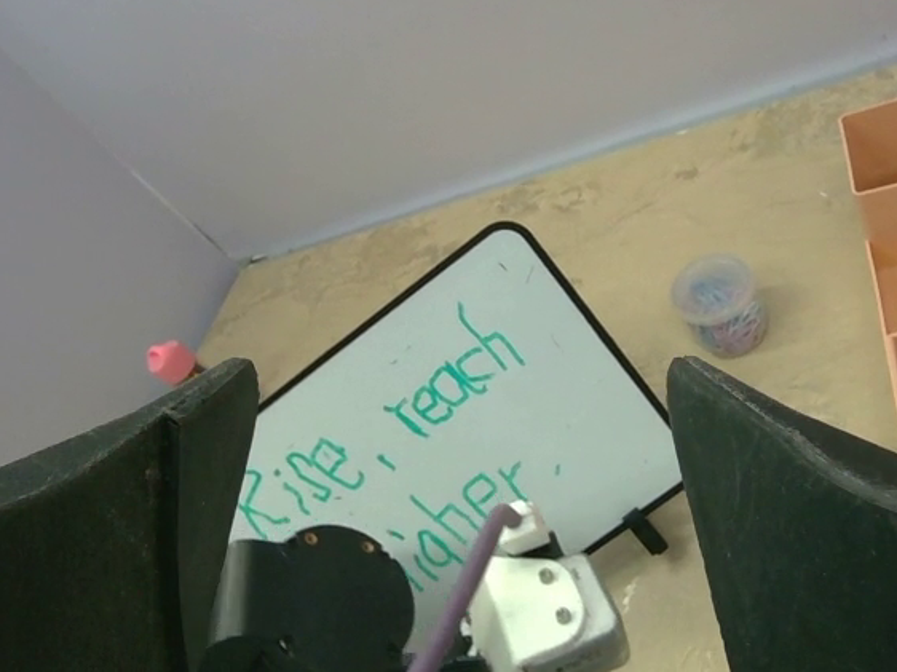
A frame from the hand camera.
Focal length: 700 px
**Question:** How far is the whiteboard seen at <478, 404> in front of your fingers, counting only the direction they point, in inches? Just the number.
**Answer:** 5.7

